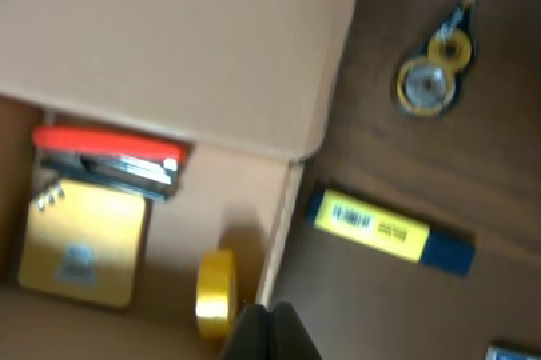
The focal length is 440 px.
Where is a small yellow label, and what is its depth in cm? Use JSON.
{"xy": [351, 219], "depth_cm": 29.3}
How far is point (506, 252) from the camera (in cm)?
30.3
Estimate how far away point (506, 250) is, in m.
0.303
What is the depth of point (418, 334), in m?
0.308
